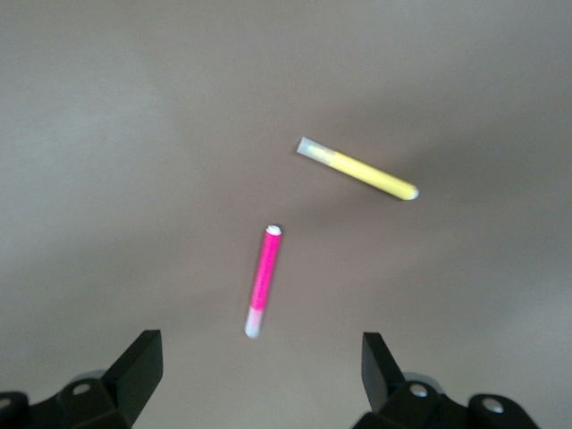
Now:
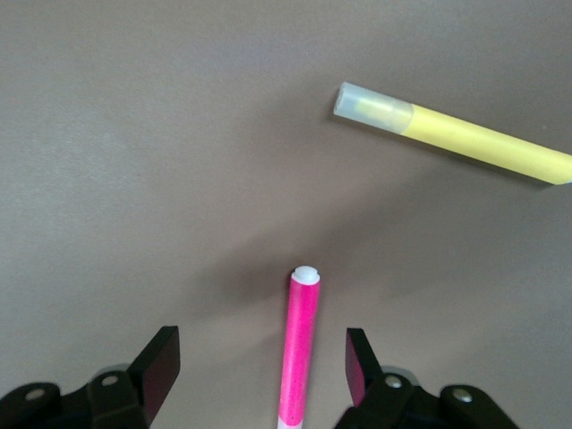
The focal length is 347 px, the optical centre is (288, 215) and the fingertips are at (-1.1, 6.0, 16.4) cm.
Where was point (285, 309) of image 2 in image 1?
[260, 246]
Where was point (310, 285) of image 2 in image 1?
[276, 235]
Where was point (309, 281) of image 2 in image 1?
[275, 233]
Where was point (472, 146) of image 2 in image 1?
[361, 175]
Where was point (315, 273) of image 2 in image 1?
[279, 229]
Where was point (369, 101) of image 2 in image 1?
[314, 148]
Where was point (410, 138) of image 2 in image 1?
[332, 167]
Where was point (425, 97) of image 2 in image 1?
[343, 148]
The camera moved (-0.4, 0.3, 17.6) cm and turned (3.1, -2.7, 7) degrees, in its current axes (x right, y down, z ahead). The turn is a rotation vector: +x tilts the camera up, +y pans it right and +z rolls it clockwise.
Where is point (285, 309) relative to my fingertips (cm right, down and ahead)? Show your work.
In image 1: (260, 246)
Lens distortion: small
Without the rotation = (260, 246) rotated by (-3.1, 2.7, -7) degrees = (281, 267)
Disparity in y = 267 − 309 = -42 px
Pixels from centre = 267 − 215 = 52 px
Depth = (focal length × move down − pixels from centre × move ahead) / disparity = (347 × 0.3 − 52 × 17.6) / (-42) = (104.1 − 915.2) / (-42) = -811.1 / (-42) = 19.3 cm
Right of the camera = (x − centre x) × depth / focal length = (285 − 288) × 19.3 / 347 = -0.2 cm
Down from the camera = (y − centre y) × depth / focal length = (309 − 215) × 19.3 / 347 = 5.2 cm
Offset = (right, down, depth) − fingertips = (-0.2, 5.2, 19.3) − (-1.1, 6.0, 16.4) = (0.9, -0.8, 2.9) cm
Would the fingertips close on that exact spot? no
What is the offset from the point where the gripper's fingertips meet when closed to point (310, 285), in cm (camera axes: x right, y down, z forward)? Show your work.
In image 1: (276, 235)
Lens distortion: small
Without the rotation = (276, 235) rotated by (-3.1, 2.7, -7) degrees = (296, 254)
Disparity in y = 254 − 285 = -31 px
Pixels from centre = 254 − 215 = 39 px
Depth = (focal length × move down − pixels from centre × move ahead) / disparity = (347 × 0.3 − 39 × 17.6) / (-31) = (104.1 − 686.4) / (-31) = -582.3 / (-31) = 18.8 cm
Right of the camera = (x − centre x) × depth / focal length = (310 − 288) × 18.8 / 347 = 1.2 cm
Down from the camera = (y − centre y) × depth / focal length = (285 − 215) × 18.8 / 347 = 3.8 cm
Offset = (right, down, depth) − fingertips = (1.2, 3.8, 18.8) − (-1.1, 6.0, 16.4) = (2.3, -2.2, 2.4) cm
Would the fingertips close on that exact spot? no
